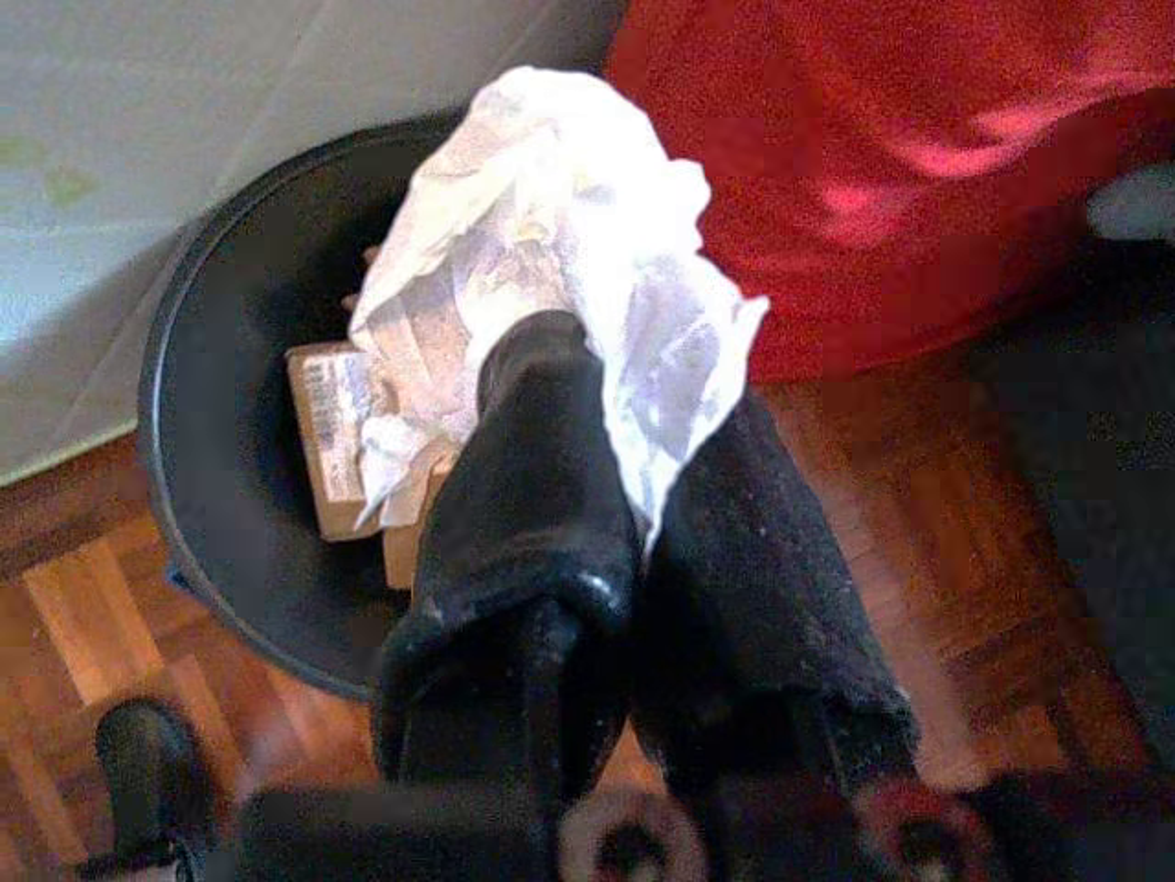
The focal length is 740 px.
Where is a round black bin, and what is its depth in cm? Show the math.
Pixel: (210, 491)
Edge pixels: (255, 646), (307, 153)
Size in pixels = sqrt((307 - 255)^2 + (646 - 153)^2) = 496 px
True size ≈ 23.1 cm
Distance = focal length * true size / size in pixels = 740 * 23.1 / 496 = 34.5 cm
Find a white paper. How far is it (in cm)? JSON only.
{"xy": [524, 243], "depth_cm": 9.9}
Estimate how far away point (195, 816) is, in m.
0.569
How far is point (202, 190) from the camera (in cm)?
32.7
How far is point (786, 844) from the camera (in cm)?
5.0
